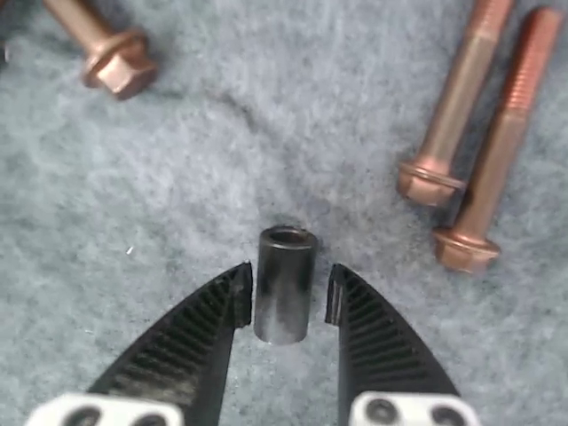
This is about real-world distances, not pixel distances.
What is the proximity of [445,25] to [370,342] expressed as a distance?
9.1 centimetres

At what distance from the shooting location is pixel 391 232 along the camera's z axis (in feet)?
0.439

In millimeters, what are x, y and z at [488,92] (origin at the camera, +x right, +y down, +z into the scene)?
(64, -36, 123)

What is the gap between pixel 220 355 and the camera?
101mm

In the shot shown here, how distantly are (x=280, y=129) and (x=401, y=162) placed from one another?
0.039 meters

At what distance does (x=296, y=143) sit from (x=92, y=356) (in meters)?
0.112

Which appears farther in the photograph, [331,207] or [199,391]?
[331,207]

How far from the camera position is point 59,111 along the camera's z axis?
127 mm

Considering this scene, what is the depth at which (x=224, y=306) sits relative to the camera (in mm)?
110

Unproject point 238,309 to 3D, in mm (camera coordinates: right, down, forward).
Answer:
(-12, 29, 118)

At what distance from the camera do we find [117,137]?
0.423ft

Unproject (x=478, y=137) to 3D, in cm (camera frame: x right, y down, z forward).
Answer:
(6.2, -2.3, 12.7)

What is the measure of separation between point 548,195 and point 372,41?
7.4cm

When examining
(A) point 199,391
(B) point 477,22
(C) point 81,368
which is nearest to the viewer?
(A) point 199,391

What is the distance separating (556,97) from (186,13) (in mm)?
113

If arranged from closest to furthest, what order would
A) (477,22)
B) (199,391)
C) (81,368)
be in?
(199,391) < (477,22) < (81,368)

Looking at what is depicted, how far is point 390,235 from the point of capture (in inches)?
5.28

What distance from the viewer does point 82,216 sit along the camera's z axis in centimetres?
13.7

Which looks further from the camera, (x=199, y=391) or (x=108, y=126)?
(x=108, y=126)

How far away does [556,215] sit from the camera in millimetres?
130

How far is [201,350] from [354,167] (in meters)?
0.071

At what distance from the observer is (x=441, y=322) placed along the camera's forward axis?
5.68 inches
